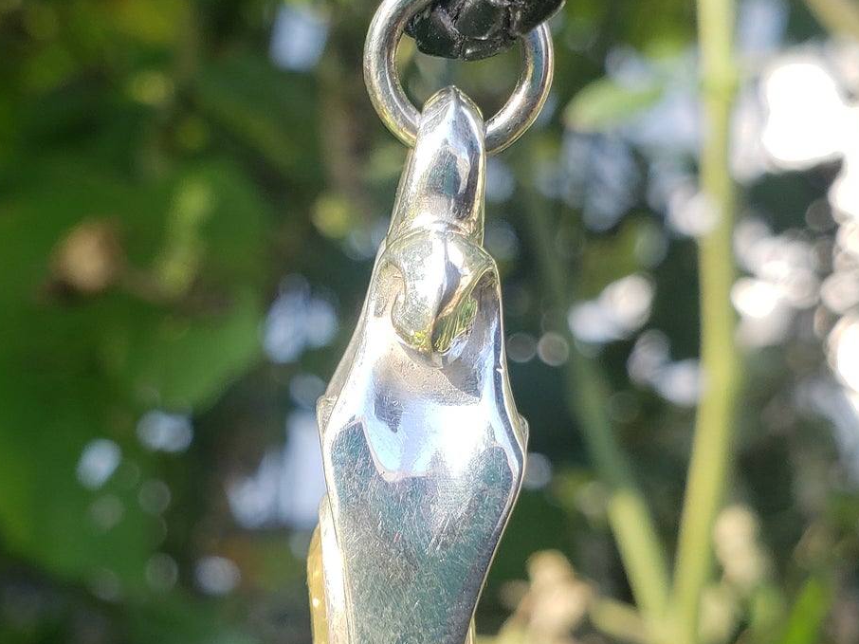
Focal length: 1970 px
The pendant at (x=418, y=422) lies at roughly 9.8cm from the camera.
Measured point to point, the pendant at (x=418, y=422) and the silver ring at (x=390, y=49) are 2.2cm apart.
